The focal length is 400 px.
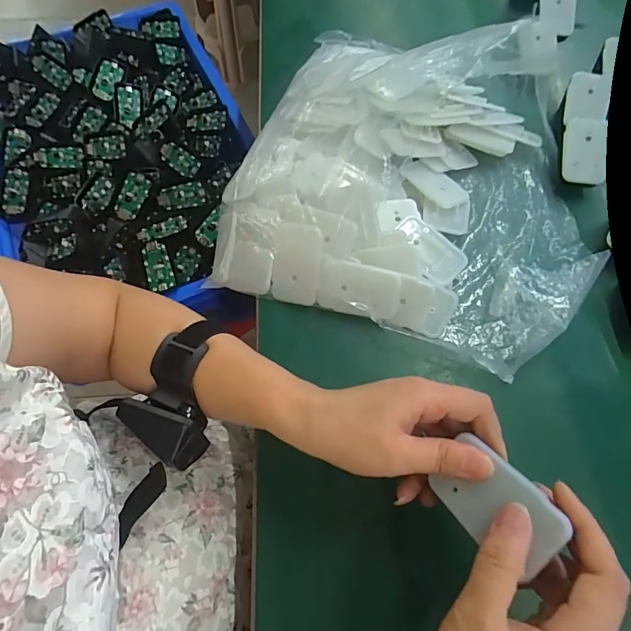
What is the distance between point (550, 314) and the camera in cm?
33.1

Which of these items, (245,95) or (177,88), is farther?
(245,95)

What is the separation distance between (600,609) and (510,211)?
325 millimetres

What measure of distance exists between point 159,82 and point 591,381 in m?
0.710

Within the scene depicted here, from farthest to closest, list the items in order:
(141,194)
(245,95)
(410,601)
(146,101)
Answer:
(245,95)
(146,101)
(141,194)
(410,601)

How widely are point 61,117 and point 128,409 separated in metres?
0.559

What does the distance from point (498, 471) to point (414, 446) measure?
0.045m

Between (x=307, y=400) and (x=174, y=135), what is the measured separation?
1.741 ft

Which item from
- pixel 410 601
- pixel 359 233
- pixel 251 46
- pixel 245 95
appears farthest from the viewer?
pixel 245 95

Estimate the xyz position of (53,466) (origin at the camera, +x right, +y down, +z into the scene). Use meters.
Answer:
(-0.133, 0.076, 0.202)

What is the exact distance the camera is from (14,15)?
5.464 ft

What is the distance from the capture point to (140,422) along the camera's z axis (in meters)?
0.279

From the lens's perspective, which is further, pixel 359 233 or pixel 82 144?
pixel 82 144

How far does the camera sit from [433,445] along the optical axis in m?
0.229

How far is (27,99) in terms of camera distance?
0.622 metres

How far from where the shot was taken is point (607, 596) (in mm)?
174

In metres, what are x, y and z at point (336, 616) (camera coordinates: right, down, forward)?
(0.014, 0.199, 0.265)

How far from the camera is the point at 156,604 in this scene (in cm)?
26.4

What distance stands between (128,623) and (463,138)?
0.488 metres

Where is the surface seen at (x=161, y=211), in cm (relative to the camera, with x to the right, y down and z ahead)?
(-21.2, -14.2, 54.8)

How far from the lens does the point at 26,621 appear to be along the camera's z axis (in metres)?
0.173

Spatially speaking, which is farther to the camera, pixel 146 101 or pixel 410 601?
pixel 146 101

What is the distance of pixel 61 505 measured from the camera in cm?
19.5
